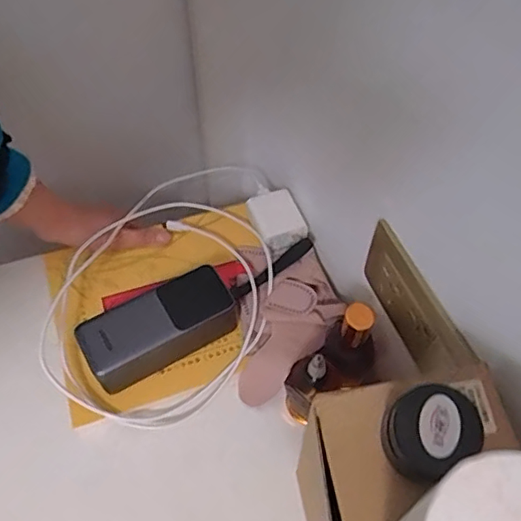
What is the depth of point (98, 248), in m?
0.505
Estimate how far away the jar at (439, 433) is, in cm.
27.6
